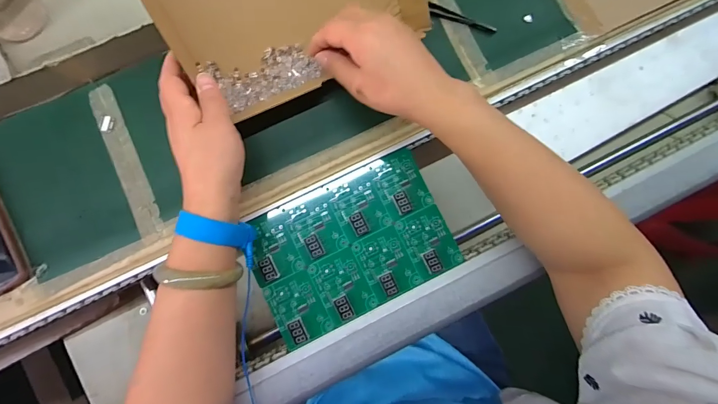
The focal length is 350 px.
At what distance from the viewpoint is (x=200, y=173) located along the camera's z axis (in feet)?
0.922

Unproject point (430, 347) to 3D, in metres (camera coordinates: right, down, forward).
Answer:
(0.100, 0.205, 0.496)

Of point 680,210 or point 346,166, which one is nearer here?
point 346,166

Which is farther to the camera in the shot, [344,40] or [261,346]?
[261,346]

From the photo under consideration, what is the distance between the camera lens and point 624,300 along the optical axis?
0.859 feet

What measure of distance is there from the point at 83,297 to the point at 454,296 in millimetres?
375

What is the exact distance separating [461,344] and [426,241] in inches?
9.34

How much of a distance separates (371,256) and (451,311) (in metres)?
0.099

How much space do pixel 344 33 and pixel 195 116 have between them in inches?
5.50

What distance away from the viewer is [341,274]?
0.370m

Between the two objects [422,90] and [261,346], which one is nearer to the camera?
[422,90]

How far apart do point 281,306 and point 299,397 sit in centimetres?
9.0

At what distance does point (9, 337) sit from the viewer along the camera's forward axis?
0.356m

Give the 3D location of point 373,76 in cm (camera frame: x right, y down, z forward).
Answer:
(1.2, -10.4, 29.1)

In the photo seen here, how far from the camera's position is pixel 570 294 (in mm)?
309

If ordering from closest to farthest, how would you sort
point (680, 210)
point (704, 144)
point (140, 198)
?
point (140, 198), point (704, 144), point (680, 210)

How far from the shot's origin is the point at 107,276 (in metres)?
0.349

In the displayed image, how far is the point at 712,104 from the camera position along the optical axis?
1.687 ft

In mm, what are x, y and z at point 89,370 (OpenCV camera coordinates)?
(-354, 222, 461)

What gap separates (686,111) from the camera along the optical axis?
51.6 centimetres

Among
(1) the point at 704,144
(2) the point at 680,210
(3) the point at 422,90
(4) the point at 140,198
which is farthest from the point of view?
(2) the point at 680,210

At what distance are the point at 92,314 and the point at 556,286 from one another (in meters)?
0.538

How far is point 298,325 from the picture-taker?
35.5cm
